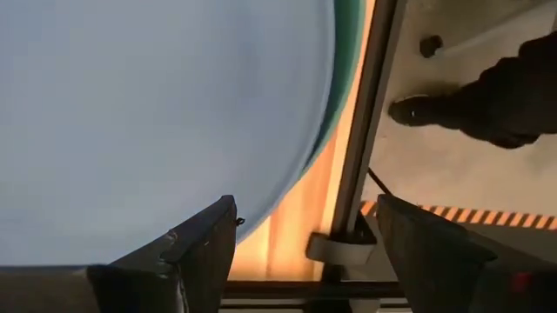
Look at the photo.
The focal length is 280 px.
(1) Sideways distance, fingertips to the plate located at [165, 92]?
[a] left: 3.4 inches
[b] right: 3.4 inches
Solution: a
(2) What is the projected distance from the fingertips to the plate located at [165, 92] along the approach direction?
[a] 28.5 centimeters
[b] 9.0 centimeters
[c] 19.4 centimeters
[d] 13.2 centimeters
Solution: b
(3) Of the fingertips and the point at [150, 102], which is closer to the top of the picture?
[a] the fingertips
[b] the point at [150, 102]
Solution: b
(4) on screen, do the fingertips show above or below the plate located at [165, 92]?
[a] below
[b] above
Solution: a
